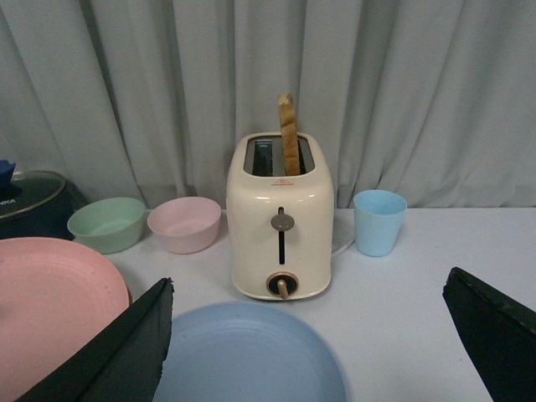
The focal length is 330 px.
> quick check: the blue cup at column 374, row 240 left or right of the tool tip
right
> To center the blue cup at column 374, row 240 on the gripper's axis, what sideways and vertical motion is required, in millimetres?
146 right, 219 down
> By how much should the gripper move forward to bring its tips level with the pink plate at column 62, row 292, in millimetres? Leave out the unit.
244
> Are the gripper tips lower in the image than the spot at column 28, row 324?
no
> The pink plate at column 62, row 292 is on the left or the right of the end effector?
left
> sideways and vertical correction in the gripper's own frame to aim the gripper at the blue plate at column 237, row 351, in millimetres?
43 left, 251 down
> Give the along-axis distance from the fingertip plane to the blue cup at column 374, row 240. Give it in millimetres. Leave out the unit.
320
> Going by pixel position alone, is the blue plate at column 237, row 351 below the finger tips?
yes
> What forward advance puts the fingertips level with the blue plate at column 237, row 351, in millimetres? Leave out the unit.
159
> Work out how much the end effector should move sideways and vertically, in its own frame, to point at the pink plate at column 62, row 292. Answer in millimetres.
282 left, 250 down
